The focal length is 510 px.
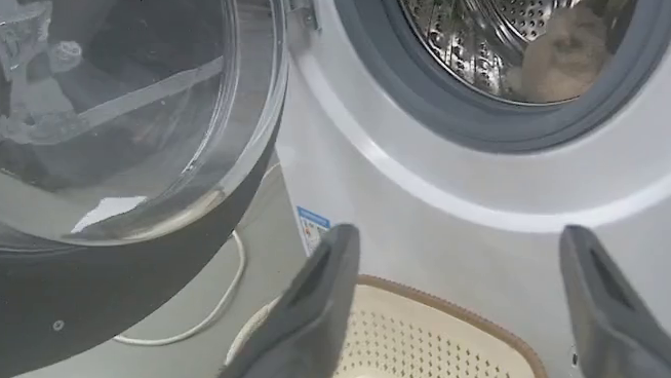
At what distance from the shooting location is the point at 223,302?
2.749ft

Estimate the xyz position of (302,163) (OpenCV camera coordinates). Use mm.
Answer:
(-42, -33, 700)

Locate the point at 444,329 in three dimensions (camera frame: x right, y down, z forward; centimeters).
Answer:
(12.0, 15.7, 54.7)

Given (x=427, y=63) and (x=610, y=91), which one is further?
(x=427, y=63)

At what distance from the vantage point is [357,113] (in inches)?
23.40

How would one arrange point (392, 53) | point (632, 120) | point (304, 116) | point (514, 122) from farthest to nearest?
point (304, 116) → point (392, 53) → point (514, 122) → point (632, 120)

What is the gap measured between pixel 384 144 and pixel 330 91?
0.287 ft

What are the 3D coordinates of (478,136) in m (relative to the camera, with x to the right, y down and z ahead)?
(0.140, -0.053, 0.485)

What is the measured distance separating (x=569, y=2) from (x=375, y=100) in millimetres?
374

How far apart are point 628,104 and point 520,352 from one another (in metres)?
0.259

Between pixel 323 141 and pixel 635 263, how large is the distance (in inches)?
15.21

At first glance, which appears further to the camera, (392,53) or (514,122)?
(392,53)

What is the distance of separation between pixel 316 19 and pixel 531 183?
0.292m

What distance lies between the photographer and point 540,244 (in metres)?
0.465

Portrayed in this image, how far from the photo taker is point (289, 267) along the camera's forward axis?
2.891 ft

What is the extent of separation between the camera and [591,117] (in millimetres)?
385

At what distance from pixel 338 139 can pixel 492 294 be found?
259 millimetres

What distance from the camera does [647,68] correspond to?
0.335 meters

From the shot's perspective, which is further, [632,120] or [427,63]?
[427,63]

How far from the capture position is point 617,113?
1.220ft

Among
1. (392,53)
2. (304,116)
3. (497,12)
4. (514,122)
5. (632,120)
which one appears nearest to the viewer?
(632,120)

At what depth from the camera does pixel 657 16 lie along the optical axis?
313mm

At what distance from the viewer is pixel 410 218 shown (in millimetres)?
589
